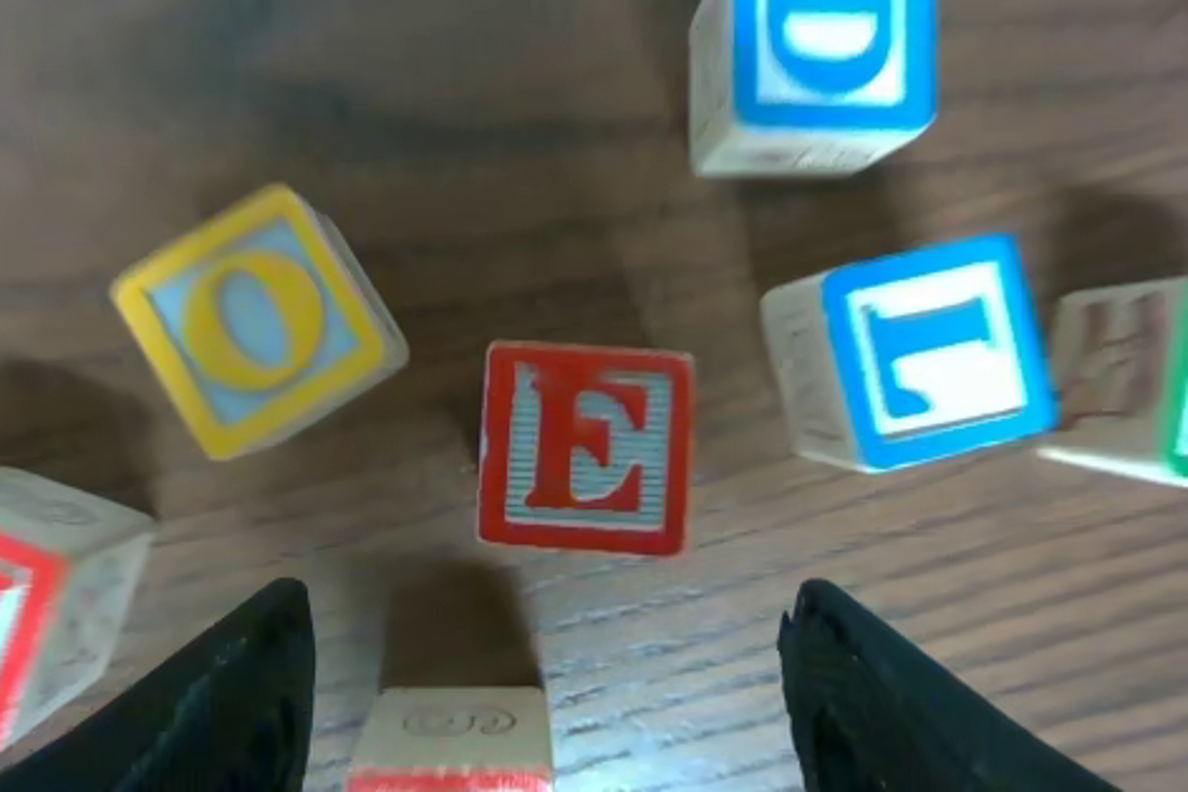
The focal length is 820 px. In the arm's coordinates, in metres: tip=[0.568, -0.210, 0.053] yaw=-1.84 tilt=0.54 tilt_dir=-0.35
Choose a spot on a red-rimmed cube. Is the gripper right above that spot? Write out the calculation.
Red-rimmed cube: at (450, 742)
Spot straight below the gripper: (523, 553)
Gap right in the picture ≈ -0.011 m
Gap up in the picture ≈ -0.025 m
Picture right, in the arm's axes = (cos(yaw), sin(yaw)) = (cos(-1.84), sin(-1.84)) = (-0.266, -0.964)
Picture up, in the arm's axes = (-sin(yaw), cos(yaw)) = (0.964, -0.266)
Move = gap right · picture right + gap up · picture up = -0.011 · (-0.266, -0.964) + (-0.025) · (0.964, -0.266) = (-0.021, 0.017) m
New position = tip + move = (0.568, -0.210) + (-0.021, 0.017) = (0.547, -0.193) m
Length of the move = √((-0.021)² + 0.017²) = 0.027 m
Lined up (within 0.02 m)? 0.027 ≥ 0.02, so no
